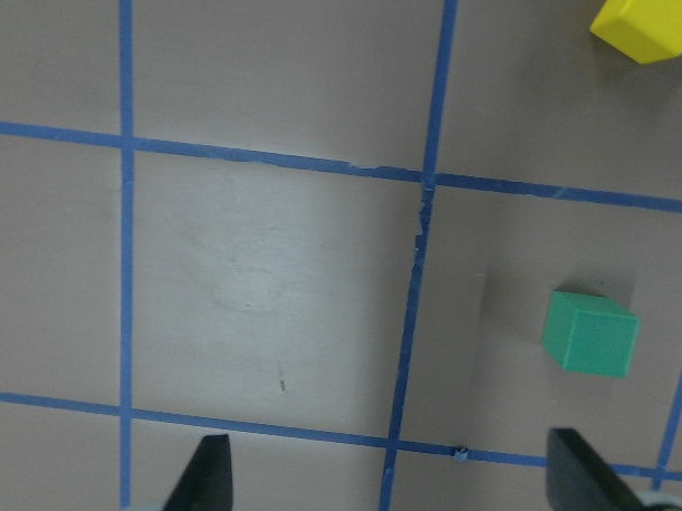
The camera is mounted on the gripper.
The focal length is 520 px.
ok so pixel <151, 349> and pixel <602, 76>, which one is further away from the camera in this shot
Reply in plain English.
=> Seen from the camera, of pixel <151, 349> and pixel <602, 76> the further one is pixel <151, 349>.
